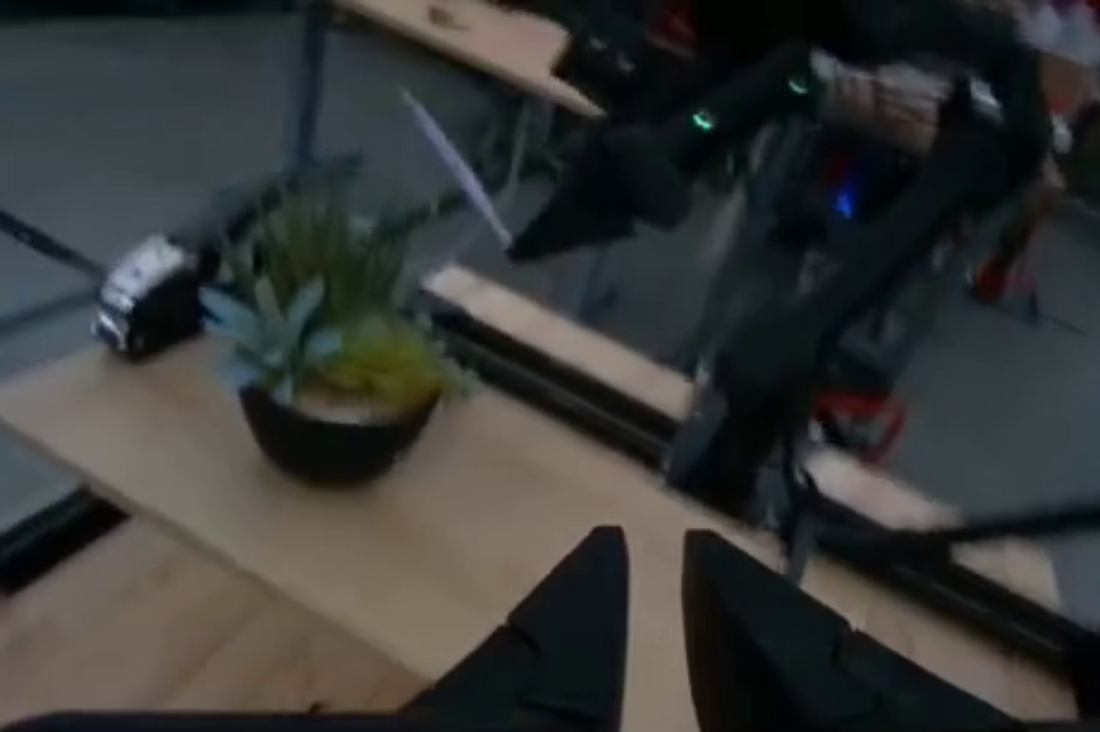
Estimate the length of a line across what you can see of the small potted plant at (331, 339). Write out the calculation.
Real size ≈ 14.7 cm
Edges: (284, 201), (378, 475)
Size in pixels = √((378 - 284)² + (475 - 201)²) = 290 px
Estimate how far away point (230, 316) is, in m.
0.328
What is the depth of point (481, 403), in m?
0.487
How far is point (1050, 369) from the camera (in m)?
3.030
